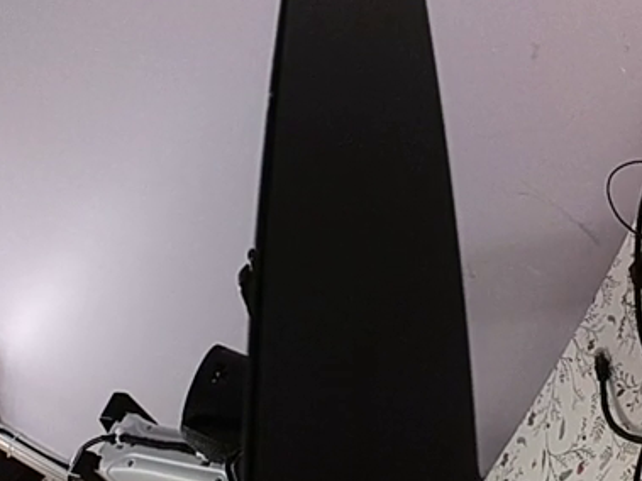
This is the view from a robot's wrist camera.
What distance is point (495, 253) from the camera at in cm?
=> Around 66.3 centimeters
Report the depth value at point (546, 251). In cm, please.
=> Around 65.4 centimeters
nearer the camera? point (95, 412) or point (605, 195)
=> Point (605, 195)
What's the as-the-crow-flies distance from point (46, 19) to point (605, 195) in cm?
=> Around 73.5 centimeters
